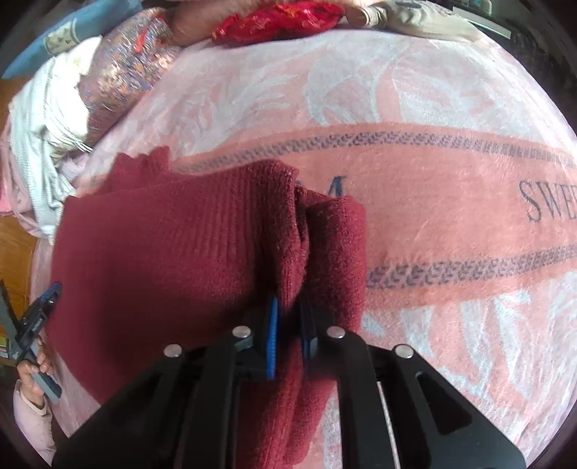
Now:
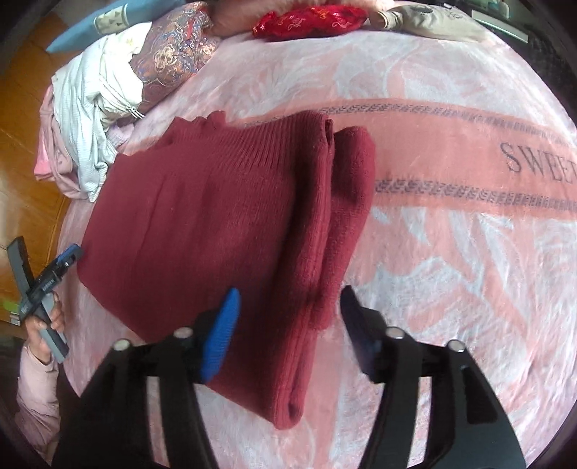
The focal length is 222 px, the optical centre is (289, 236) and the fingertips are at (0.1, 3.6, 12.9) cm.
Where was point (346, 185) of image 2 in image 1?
[323, 300]
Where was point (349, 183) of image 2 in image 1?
[327, 297]
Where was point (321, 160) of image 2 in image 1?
[290, 272]
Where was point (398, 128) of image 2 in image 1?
[397, 172]
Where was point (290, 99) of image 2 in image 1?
[246, 126]
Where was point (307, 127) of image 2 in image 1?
[268, 197]
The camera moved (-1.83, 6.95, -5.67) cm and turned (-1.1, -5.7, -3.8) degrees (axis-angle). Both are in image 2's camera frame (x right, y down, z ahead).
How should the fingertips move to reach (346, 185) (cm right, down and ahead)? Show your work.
In image 1: (323, 300)
Lens distortion: small
Without the rotation = (323, 300) rotated by (1.1, 5.7, 3.8) degrees = (341, 299)
Parallax in y = 299 − 185 = 114 px
Pixels from centre = 299 − 236 = 63 px
Depth = (focal length × move down − pixels from centre × move ahead) ÷ parallax = (222 × 6.95 − 63 × (-5.67)) ÷ 114 = (1542.9 − (-357.21)) ÷ 114 = 1900.11 ÷ 114 = 16.7 cm
Right of the camera ≈ 4.5 cm
Down from the camera ≈ -4.0 cm
From the fingertips = (right, down, depth) − fingertips = (4.5, -4.0, 16.7) − (0.1, 3.6, 12.9) = (4.4, -7.6, 3.8) cm
Is that point where the fingertips would close? no
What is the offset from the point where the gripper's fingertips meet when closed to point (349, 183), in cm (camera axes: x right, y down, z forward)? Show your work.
In image 1: (327, 297)
Lens distortion: small
Without the rotation = (327, 297) rotated by (1.1, 5.7, 3.8) degrees = (346, 297)
Parallax in y = 297 − 183 = 114 px
Pixels from centre = 297 − 236 = 61 px
Depth = (focal length × move down − pixels from centre × move ahead) ÷ parallax = (222 × 6.95 − 61 × (-5.67)) ÷ 114 = (1542.9 − (-345.87)) ÷ 114 = 1888.77 ÷ 114 = 16.6 cm
Right of the camera ≈ 4.7 cm
Down from the camera ≈ -4.2 cm
From the fingertips = (right, down, depth) − fingertips = (4.7, -4.2, 16.6) − (0.1, 3.6, 12.9) = (4.6, -7.8, 3.7) cm
Is that point where the fingertips would close? no
